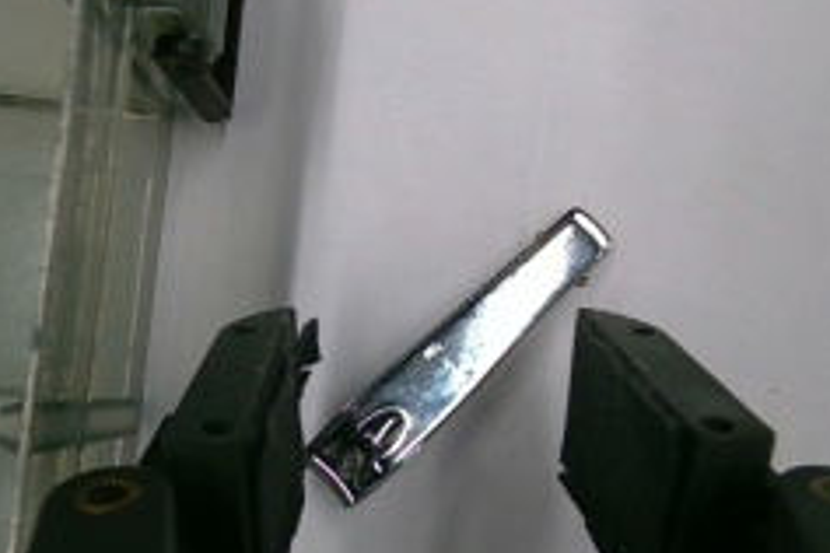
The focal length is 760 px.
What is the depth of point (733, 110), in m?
0.120
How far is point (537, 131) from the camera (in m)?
0.120
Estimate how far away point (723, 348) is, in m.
0.120
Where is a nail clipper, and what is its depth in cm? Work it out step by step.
Pixel: (453, 355)
Edge pixels: (326, 480), (601, 226)
Apparent size = √((601 − 326)² + (480 − 226)²) = 374 px
True size ≈ 5.7 cm
Depth = focal length × true size ÷ apparent size = 760 × 5.7 ÷ 374 = 11.6 cm
